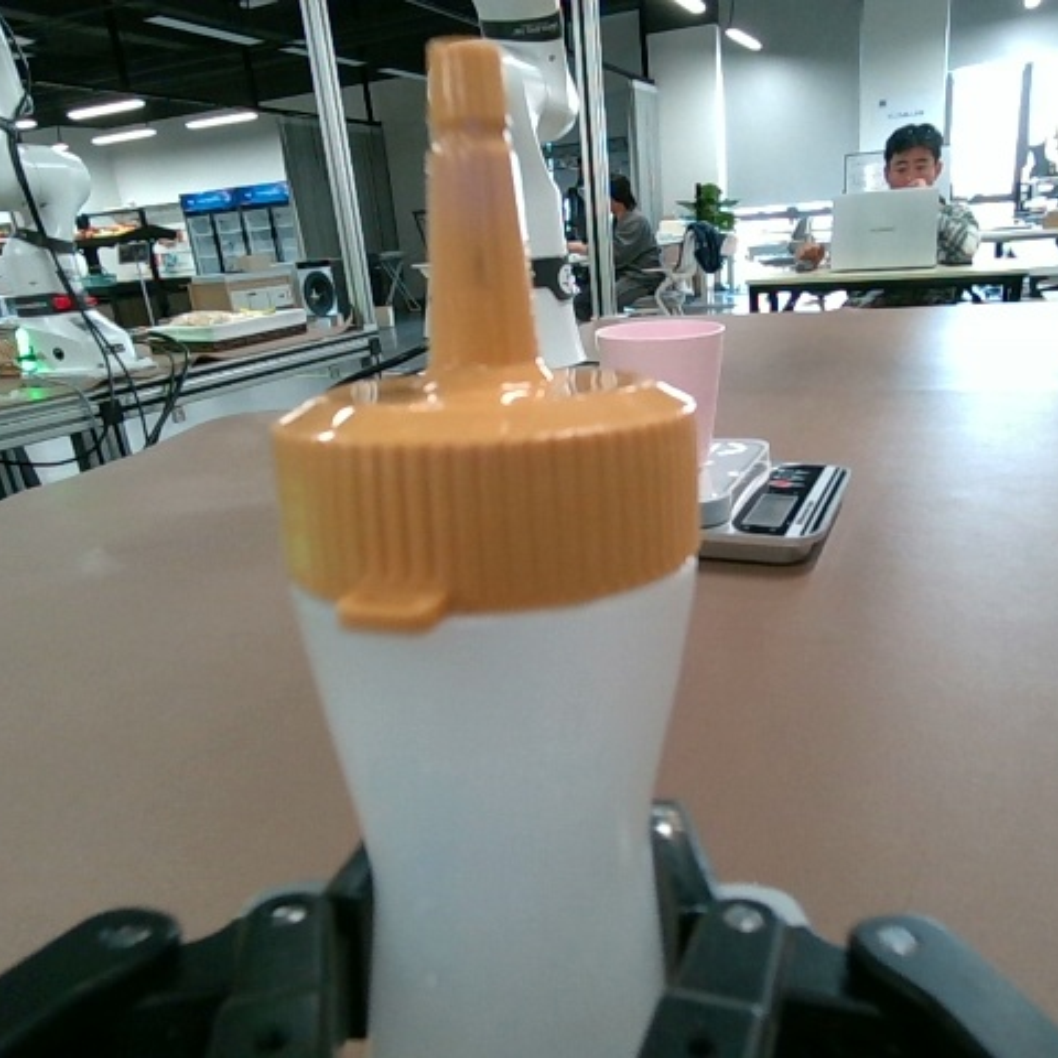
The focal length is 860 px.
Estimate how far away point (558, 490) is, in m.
0.084
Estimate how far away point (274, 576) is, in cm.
50.0
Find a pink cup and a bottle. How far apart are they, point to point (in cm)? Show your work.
Pink cup: at (673, 351), depth ≈ 46.8 cm
Bottle: at (492, 534), depth ≈ 8.4 cm
Difference across the image ≈ 11.2 cm
Depth difference = 46.8 - 8.4 = 38.4 cm
Total distance = sqrt(difference across the image^2 + depth difference^2) = sqrt(11.2^2 + 38.4^2) = 40.0 cm
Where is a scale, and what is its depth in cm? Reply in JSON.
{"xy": [765, 512], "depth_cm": 48.5}
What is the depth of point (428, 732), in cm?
9.4
